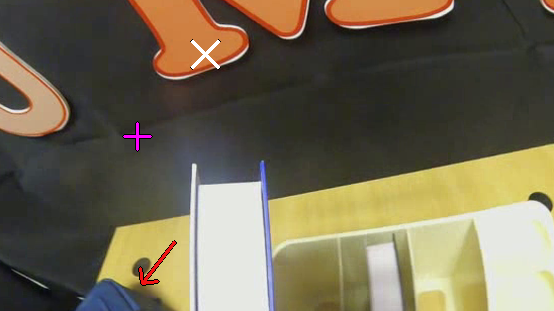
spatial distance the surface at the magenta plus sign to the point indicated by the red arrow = 39.5 cm
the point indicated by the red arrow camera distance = 63.7 cm
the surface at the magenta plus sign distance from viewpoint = 49.6 cm
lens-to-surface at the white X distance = 36.6 cm
